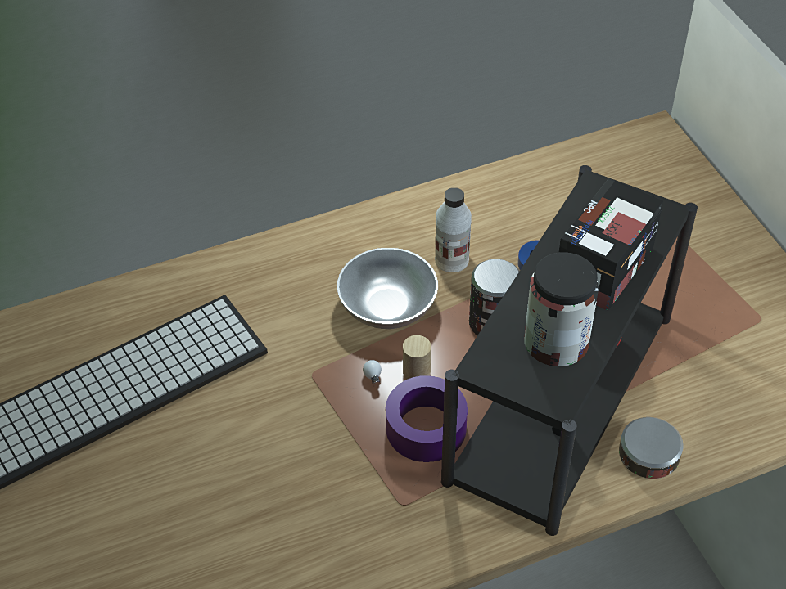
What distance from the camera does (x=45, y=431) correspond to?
5.914 ft

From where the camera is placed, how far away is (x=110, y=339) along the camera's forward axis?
6.336 ft

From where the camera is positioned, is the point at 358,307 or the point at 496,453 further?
the point at 358,307

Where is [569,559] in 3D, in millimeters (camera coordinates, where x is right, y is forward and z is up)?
(379, 2740, -570)

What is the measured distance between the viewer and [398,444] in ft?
5.83

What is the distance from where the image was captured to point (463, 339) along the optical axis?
1923 mm

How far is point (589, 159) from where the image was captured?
2.18 meters

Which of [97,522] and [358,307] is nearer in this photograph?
[97,522]

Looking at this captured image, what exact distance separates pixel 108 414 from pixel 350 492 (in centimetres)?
36.9

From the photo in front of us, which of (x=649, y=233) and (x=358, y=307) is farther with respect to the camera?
(x=358, y=307)

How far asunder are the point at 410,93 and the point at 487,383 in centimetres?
228.2

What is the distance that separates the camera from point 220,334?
6.292 ft

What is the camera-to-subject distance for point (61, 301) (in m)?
1.98

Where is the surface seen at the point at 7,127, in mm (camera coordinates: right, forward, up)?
(-1104, 3658, 480)

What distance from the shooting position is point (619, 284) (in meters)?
1.63

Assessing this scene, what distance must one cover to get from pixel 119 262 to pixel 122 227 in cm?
12.7

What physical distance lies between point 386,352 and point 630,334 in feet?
1.20
